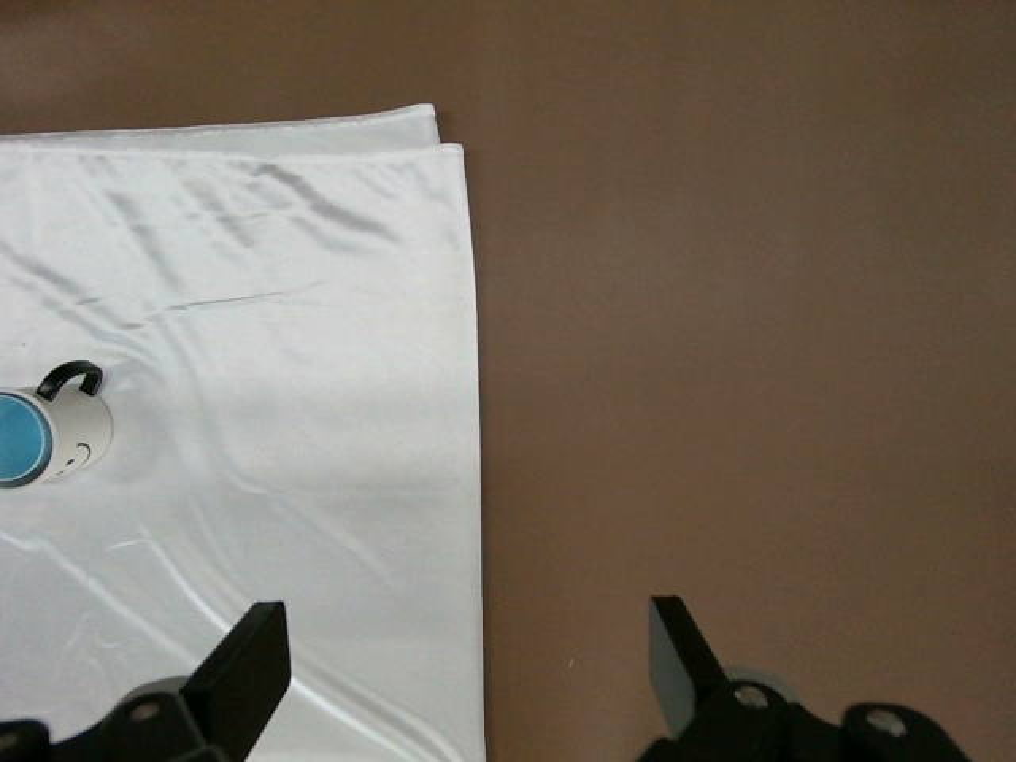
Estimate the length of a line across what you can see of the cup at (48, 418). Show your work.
Physical span ~ 8.6 cm
Opposite edges: (40, 384), (62, 473)
Span in pixels = sqrt((62 - 40)**2 + (473 - 384)**2) = 92 px
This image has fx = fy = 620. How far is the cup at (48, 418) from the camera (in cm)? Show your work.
Depth = focal length * physical span / span in pixels = 620 * 8.6 / 92 = 58.0 cm
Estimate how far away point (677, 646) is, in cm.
12.3
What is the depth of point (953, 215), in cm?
59.4
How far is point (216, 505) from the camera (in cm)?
63.1
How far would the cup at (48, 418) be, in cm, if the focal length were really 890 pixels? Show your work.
Depth = focal length * physical span / span in pixels = 890 * 8.6 / 92 = 83.2 cm
